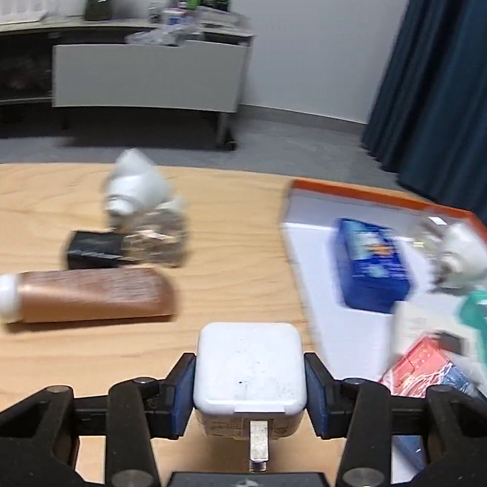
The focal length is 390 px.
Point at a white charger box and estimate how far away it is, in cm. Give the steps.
Position in the image: (249, 366)
Opposite edges: (194, 380), (305, 382)
Size in the image = √((305 − 194)² + (382 − 380)²) = 111 px
Real size ≈ 3.8 cm
Distance from the camera = focal length × real size / size in the image = 390 × 3.8 / 111 = 13.4 cm
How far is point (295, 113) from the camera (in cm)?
175.0
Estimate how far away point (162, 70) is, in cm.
108.0
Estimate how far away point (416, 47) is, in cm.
133.6
